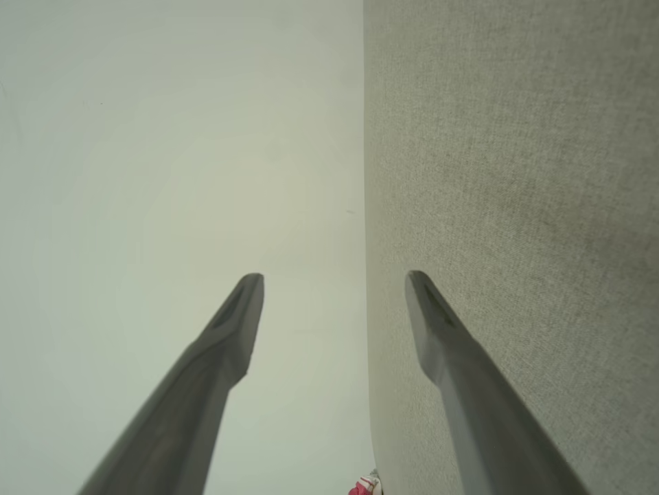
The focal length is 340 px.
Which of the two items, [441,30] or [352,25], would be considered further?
[352,25]

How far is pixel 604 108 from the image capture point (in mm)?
106

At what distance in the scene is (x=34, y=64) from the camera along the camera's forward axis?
0.524 meters

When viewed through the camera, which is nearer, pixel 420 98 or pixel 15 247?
pixel 420 98

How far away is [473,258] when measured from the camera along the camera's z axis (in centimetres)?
18.5

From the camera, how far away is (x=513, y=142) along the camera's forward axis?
146mm

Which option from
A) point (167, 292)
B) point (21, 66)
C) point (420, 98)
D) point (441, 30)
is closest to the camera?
point (441, 30)

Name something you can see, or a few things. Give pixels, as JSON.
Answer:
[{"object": "red garment", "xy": [365, 486]}]

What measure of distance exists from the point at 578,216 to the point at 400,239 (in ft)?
0.570

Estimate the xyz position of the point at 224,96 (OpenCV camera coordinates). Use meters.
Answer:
(-0.167, -0.241, 0.566)

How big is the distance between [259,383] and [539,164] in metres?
0.835

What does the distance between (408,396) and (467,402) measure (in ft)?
0.930

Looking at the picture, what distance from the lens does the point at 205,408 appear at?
0.066 meters

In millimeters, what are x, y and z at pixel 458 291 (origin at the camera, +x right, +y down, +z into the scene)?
(80, 27, 204)

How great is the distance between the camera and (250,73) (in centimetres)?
55.5

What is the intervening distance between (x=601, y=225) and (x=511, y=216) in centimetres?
4.3

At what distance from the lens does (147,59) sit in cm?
53.6

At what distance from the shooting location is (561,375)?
0.135 metres
